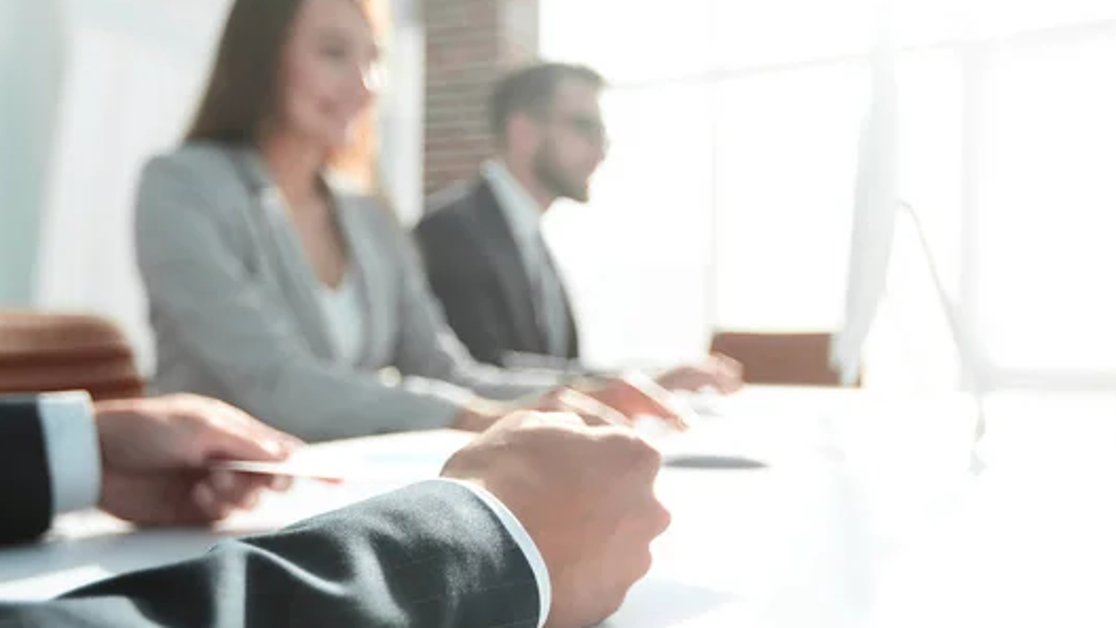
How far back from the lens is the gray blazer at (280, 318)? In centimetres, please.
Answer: 198.8
